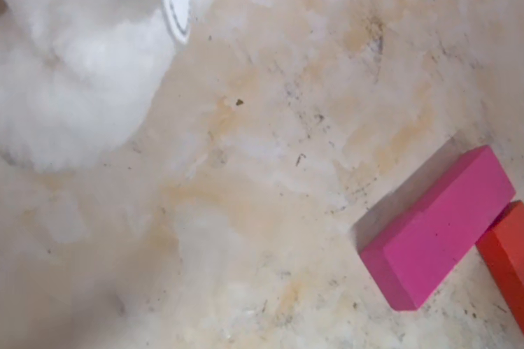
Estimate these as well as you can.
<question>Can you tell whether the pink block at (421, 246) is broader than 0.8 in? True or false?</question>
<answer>True.</answer>
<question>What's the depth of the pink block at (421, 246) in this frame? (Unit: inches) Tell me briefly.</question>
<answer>Its depth is about 7.9 in.</answer>
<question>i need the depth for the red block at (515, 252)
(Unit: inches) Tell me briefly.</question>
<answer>About 9.0 in.</answer>
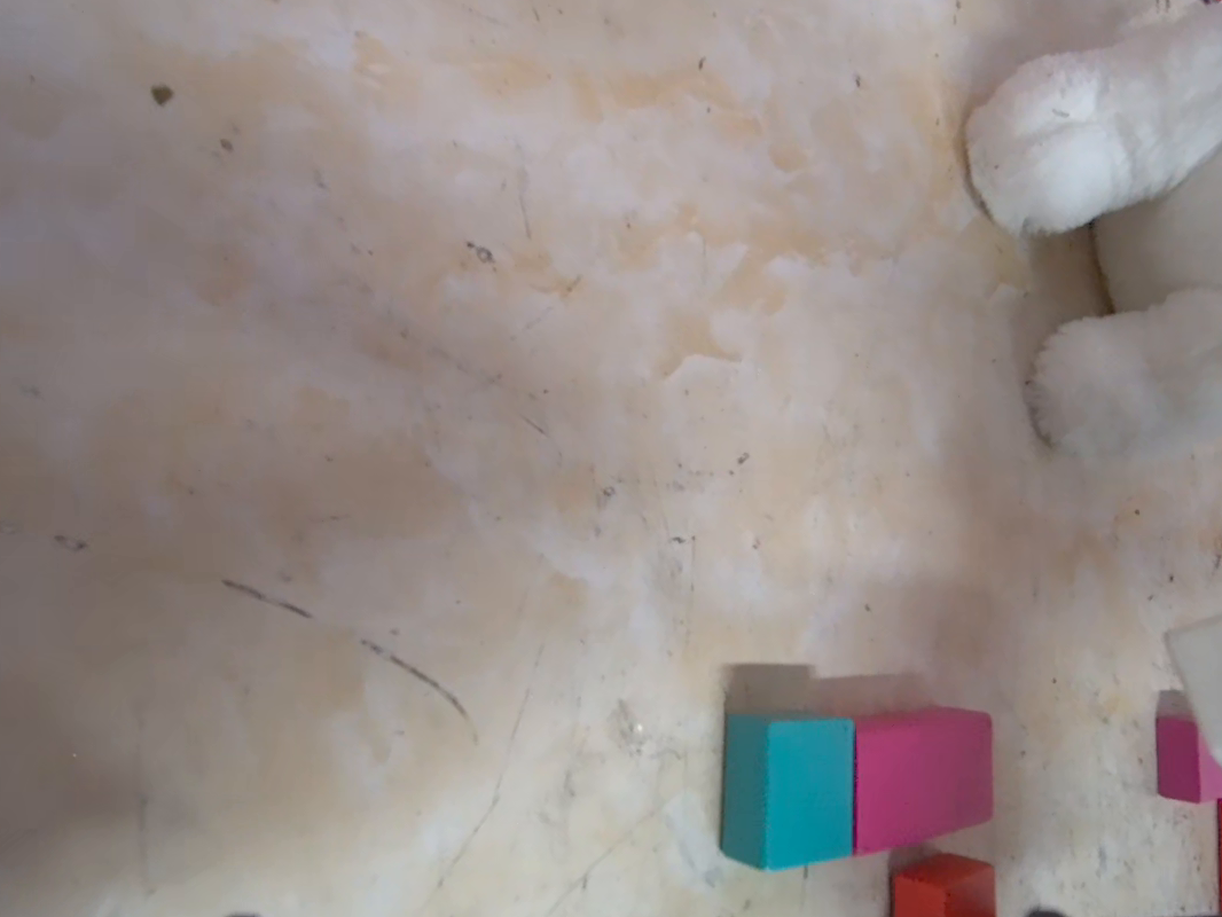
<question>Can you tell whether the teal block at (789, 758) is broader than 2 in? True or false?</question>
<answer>False.</answer>
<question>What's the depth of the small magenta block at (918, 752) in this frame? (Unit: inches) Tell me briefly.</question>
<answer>Its depth is about 7.8 in.</answer>
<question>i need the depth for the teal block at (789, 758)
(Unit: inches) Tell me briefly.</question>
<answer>About 6.7 in.</answer>
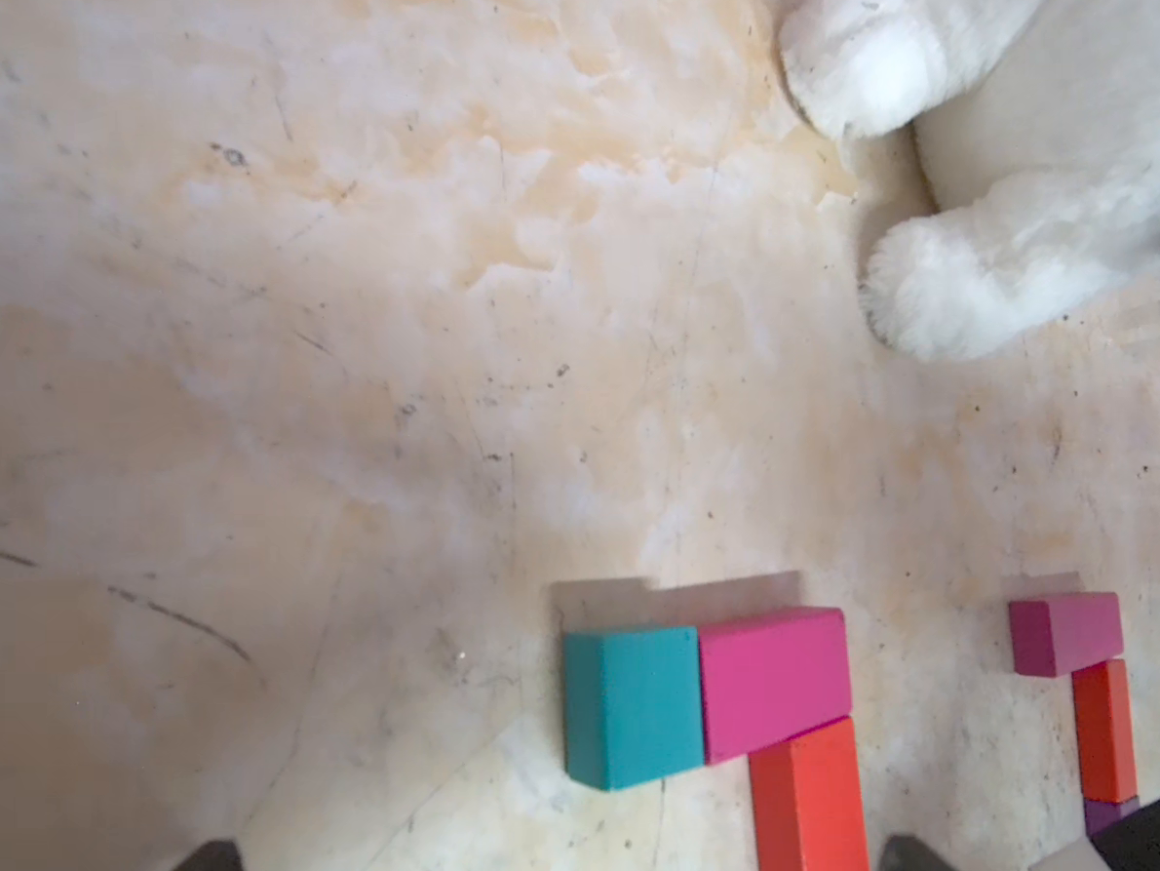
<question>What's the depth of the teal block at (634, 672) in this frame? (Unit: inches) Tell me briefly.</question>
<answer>Its depth is about 5.5 in.</answer>
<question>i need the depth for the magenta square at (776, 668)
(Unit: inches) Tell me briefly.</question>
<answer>About 6.6 in.</answer>
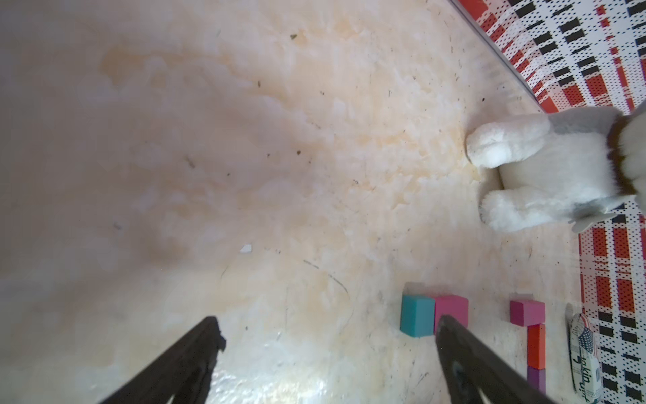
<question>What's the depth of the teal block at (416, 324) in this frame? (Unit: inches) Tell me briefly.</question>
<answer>Its depth is about 7.8 in.</answer>
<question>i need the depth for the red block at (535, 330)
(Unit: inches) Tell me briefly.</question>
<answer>About 13.7 in.</answer>
